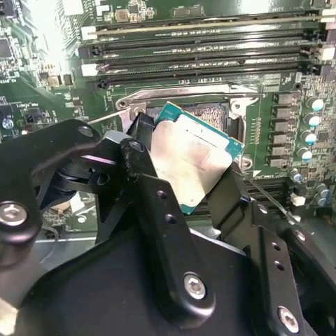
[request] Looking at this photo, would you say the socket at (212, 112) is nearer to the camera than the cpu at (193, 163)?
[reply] No.
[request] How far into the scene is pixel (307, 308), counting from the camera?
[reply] Roughly 0.099 m.
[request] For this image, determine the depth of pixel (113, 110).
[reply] Roughly 0.204 m.
